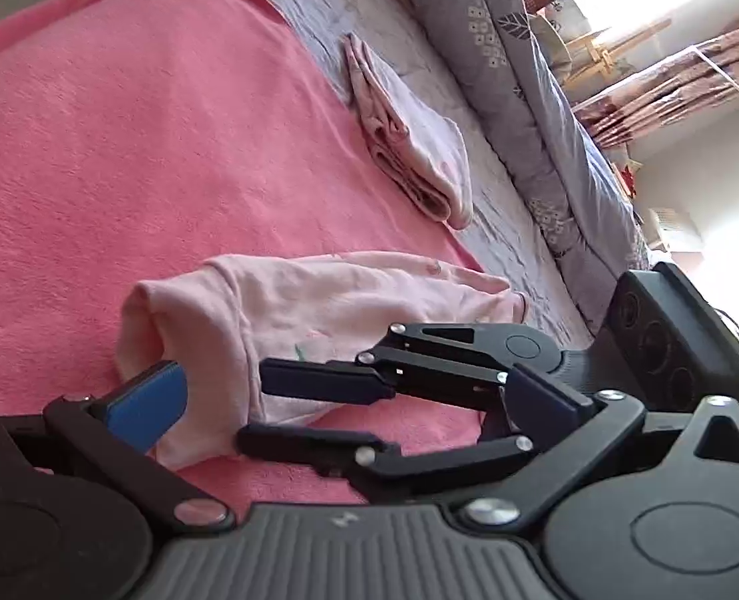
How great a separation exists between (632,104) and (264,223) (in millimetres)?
2498

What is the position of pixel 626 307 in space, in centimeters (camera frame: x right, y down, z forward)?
(11.4, 0.6, 20.1)

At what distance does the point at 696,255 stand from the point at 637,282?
7.611 feet

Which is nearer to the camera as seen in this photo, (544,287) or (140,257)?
(140,257)

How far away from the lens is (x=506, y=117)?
0.980 metres

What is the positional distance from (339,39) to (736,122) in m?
2.906

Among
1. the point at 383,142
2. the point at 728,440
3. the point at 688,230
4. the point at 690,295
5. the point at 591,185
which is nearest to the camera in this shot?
the point at 728,440

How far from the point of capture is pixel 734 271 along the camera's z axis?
1.852 meters

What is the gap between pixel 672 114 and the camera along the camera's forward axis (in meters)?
2.137

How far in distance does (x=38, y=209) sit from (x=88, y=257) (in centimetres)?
2.7

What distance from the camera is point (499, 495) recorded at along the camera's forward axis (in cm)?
6.4

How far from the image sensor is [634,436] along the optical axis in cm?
8.0

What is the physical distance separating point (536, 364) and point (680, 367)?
59mm

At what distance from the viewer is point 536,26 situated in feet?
5.254

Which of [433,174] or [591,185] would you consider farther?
[591,185]

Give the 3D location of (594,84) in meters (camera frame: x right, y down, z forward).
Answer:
(1.191, -1.088, 2.225)

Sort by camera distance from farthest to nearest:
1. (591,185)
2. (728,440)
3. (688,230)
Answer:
1. (688,230)
2. (591,185)
3. (728,440)

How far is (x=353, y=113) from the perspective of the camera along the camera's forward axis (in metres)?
0.473

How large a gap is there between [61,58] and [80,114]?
1.44 inches

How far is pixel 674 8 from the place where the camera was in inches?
76.34

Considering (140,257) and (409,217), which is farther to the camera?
(409,217)

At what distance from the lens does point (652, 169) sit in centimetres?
247.4

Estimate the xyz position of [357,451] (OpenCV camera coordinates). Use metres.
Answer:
(-0.004, 0.050, 0.158)
